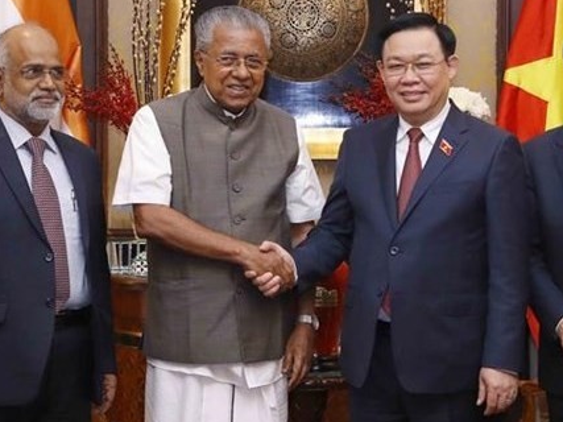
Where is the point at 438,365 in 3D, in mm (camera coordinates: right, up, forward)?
(365, -360, 2719)

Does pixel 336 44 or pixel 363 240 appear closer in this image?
pixel 363 240

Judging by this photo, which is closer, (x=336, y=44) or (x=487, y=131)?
(x=487, y=131)

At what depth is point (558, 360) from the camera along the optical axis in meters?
2.81

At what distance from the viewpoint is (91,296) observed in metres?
3.01

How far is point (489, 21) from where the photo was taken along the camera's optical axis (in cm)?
478

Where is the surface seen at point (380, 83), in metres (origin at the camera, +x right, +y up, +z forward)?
(0.36, 0.47, 4.32)

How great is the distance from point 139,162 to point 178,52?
181cm

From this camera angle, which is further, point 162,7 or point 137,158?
point 162,7

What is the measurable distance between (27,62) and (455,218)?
1126 mm

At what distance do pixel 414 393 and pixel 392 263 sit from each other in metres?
0.31

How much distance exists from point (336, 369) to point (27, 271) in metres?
1.29

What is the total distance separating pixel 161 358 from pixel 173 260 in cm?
24

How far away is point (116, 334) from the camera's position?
423 cm

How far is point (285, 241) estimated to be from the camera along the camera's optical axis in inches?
118

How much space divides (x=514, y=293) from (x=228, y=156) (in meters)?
0.78

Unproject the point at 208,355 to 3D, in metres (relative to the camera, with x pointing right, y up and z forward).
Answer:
(-0.18, -0.35, 2.87)

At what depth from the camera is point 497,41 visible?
4759mm

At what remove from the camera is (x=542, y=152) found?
289cm

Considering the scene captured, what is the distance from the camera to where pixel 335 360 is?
3.83 meters

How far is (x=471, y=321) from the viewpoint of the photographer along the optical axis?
8.99ft
